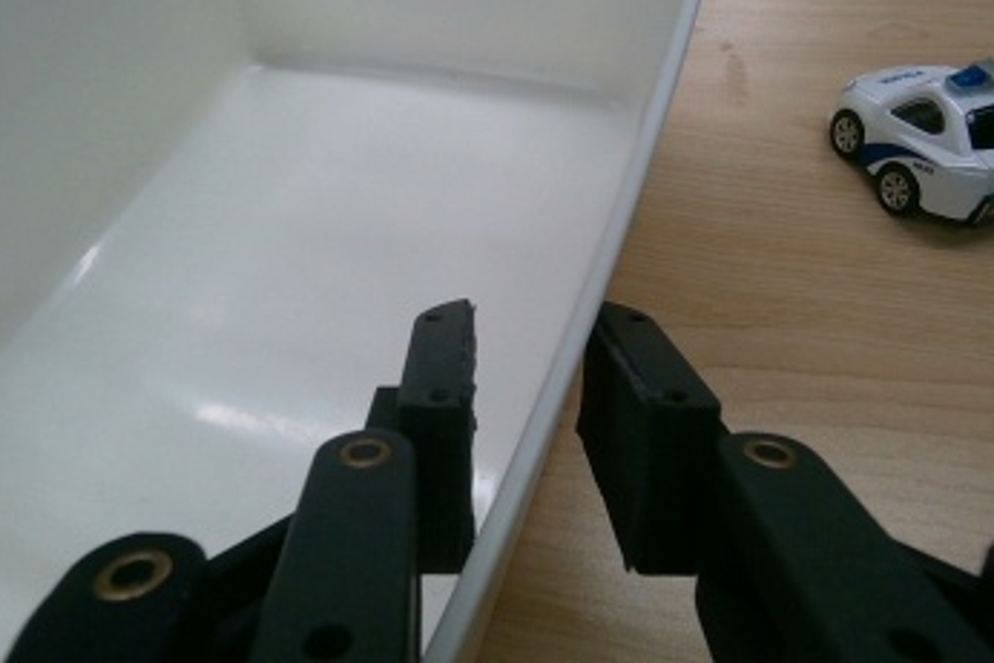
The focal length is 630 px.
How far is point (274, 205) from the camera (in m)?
0.23
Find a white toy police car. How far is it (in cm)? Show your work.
Pixel: (952, 136)
Edge pixels: (944, 68), (958, 220)
Size in the image = sqrt((958 - 944)**2 + (220 - 68)**2) = 153 px
Actual size ~ 4.4 cm
Depth = focal length * actual size / size in the image = 630 * 4.4 / 153 = 18.1 cm
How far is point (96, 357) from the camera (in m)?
0.20
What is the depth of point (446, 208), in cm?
22.1
